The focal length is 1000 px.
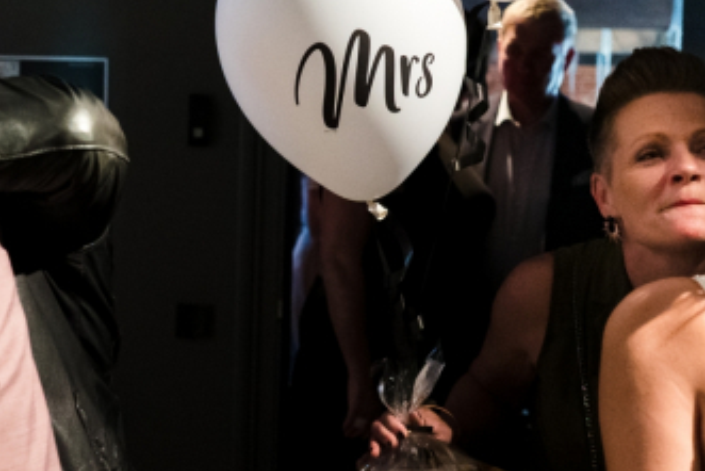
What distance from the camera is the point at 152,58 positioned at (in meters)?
2.75

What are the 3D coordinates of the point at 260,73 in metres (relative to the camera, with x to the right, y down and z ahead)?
(-0.15, -0.27, 1.65)

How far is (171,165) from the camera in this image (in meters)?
2.78

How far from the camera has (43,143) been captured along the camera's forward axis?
3.49 ft

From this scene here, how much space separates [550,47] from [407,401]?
4.70 ft

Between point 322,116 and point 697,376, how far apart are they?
28.9 inches

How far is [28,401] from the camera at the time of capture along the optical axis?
1.05 m

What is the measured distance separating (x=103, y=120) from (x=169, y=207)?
1.66 metres

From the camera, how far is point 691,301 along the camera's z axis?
4.00 ft

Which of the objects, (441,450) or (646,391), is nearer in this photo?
(646,391)

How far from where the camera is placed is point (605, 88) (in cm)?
175

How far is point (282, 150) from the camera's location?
176 centimetres

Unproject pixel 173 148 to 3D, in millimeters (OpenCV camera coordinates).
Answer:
(-507, -247, 2777)

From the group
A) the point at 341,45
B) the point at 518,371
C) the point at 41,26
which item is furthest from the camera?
the point at 41,26

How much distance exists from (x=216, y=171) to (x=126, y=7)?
52cm

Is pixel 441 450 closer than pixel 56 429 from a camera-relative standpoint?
No

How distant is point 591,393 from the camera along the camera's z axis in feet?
5.74

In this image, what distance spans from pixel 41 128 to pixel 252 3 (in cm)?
64

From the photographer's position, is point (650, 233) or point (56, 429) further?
point (650, 233)

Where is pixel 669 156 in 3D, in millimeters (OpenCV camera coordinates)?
(504, -127, 1641)

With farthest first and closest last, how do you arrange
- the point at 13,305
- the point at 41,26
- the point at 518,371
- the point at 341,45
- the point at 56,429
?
the point at 41,26 → the point at 518,371 → the point at 341,45 → the point at 56,429 → the point at 13,305

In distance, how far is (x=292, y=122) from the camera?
1.67m

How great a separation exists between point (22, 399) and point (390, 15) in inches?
34.2
